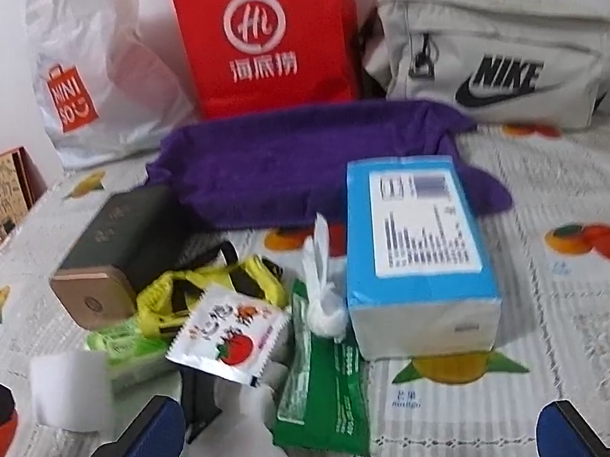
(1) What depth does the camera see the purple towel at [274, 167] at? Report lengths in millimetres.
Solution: 457
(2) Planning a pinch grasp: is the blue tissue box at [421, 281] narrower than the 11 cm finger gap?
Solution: yep
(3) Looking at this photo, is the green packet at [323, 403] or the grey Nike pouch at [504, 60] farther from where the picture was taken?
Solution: grey Nike pouch
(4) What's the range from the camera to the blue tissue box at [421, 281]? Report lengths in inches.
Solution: 9.4
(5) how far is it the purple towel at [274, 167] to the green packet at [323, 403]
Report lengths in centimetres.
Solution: 31.3
